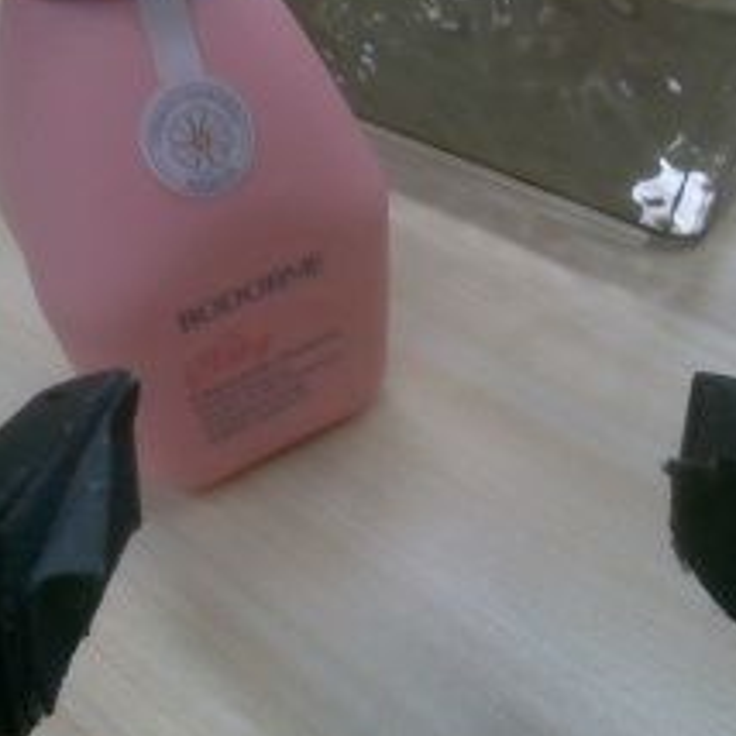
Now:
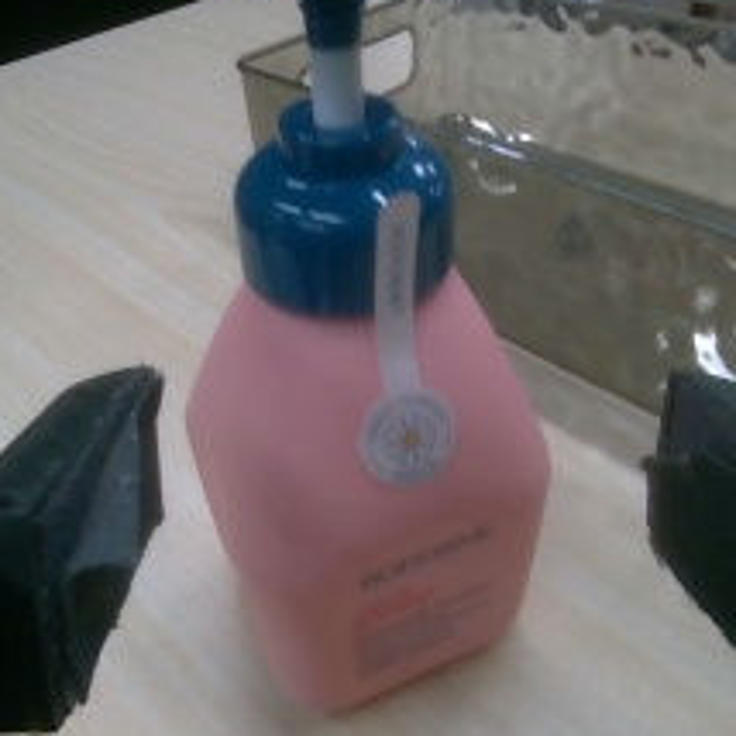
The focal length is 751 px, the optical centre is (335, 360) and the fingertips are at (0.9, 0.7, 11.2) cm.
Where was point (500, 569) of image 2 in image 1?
[345, 316]
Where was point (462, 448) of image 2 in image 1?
[266, 153]
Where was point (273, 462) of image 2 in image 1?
[56, 179]
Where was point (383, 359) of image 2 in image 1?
[153, 40]
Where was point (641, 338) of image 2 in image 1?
[511, 96]
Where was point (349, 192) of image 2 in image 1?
out of view
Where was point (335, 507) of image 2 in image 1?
[126, 222]
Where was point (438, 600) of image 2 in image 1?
[279, 350]
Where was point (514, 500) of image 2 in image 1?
[343, 224]
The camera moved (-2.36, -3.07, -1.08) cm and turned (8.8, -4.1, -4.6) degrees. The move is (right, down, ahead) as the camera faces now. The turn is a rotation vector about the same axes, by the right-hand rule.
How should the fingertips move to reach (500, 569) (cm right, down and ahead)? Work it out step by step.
Same point in image 1: (345, 316)
Lens distortion: small
Without the rotation = (345, 316) rotated by (-8.8, 4.1, 4.6) degrees = (398, 435)
Shift in y = 435 - 569 = -134 px
Pixels from centre = 435 - 360 = 75 px
Depth = (focal length * move down - pixels from centre * move ahead) / shift = (751 * (-3.07) - 75 * (-1.08)) / (-134) = (-2305.57 - (-81)) / (-134) = -2224.57 / (-134) = 16.6 cm
Right of the camera = (x - centre x) * depth / focal length = (500 - 335) * 16.6 / 751 = 3.6 cm
Down from the camera = (y - centre y) * depth / focal length = (569 - 360) * 16.6 / 751 = 4.6 cm
Offset = (right, down, depth) - fingertips = (3.6, 4.6, 16.6) - (0.9, 0.7, 11.2) = (2.7, 3.9, 5.4) cm
Between the fingers? no
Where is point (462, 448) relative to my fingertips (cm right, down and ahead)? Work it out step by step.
Same point in image 1: (266, 153)
Lens distortion: small
Without the rotation = (266, 153) rotated by (-8.8, 4.1, 4.6) degrees = (333, 271)
Shift in y = 271 - 448 = -177 px
Pixels from centre = 271 - 360 = -89 px
Depth = (focal length * move down - pixels from centre * move ahead) / shift = (751 * (-3.07) - (-89) * (-1.08)) / (-177) = (-2305.57 - 96.12) / (-177) = -2401.69 / (-177) = 13.6 cm
Right of the camera = (x - centre x) * depth / focal length = (462 - 335) * 13.6 / 751 = 2.3 cm
Down from the camera = (y - centre y) * depth / focal length = (448 - 360) * 13.6 / 751 = 1.6 cm
Offset = (right, down, depth) - fingertips = (2.3, 1.6, 13.6) - (0.9, 0.7, 11.2) = (1.4, 0.9, 2.4) cm
Between the fingers? no
